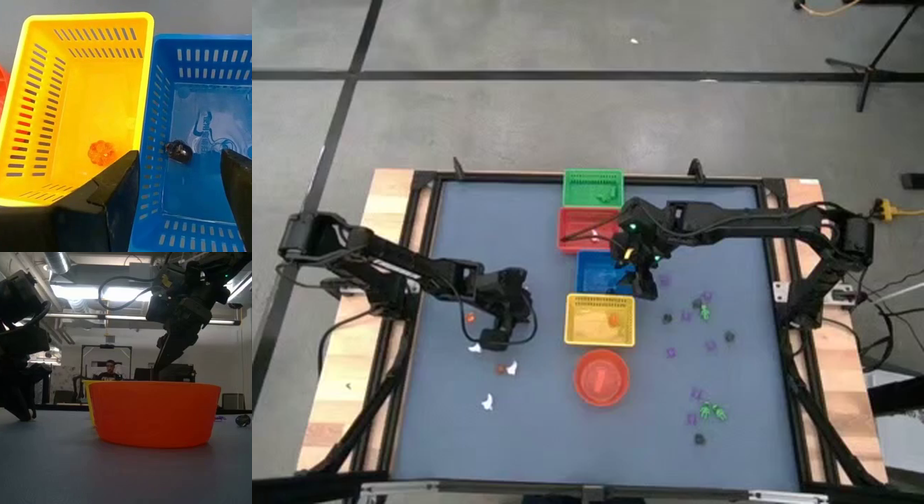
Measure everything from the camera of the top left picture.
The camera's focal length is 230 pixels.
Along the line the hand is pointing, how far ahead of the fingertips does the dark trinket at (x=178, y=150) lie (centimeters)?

7.5

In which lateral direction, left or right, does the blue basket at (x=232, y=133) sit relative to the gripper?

right

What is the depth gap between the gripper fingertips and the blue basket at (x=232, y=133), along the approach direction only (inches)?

3.5

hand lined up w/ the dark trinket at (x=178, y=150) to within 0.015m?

No

